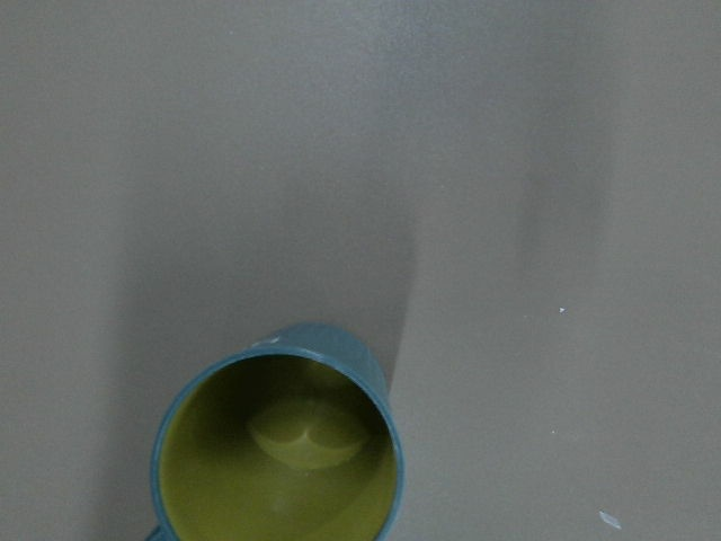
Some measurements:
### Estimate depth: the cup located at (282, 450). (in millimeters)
Approximately 267 mm.

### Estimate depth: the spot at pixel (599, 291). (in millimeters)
Approximately 264 mm.

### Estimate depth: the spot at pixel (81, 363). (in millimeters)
Approximately 271 mm.

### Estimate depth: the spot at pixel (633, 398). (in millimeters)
Approximately 264 mm.

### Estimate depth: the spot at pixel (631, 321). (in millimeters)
Approximately 264 mm.

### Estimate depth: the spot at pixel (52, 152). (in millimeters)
Approximately 270 mm.

